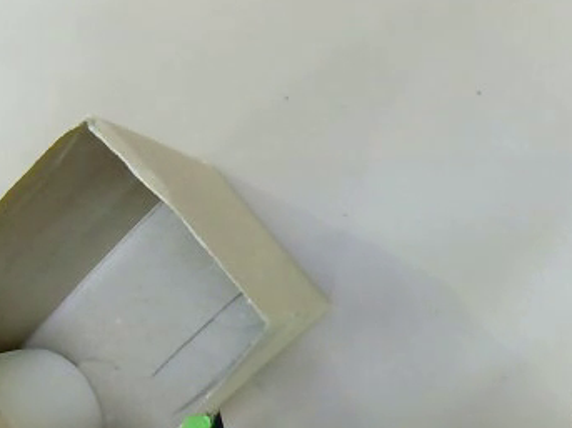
Guess how far point (349, 115) is from the lens.

Around 25.2 centimetres

what's the real distance point (142, 209) to point (0, 0)

Around 17.3 centimetres

How far does point (0, 0) lie from the point of view of this shot?

Around 31.9 centimetres

Say the depth of point (142, 209).

Around 26.5 centimetres

Range to point (52, 252)?

Around 23.3 centimetres

what is distance between point (292, 425) and point (416, 134)

Around 13.1 centimetres

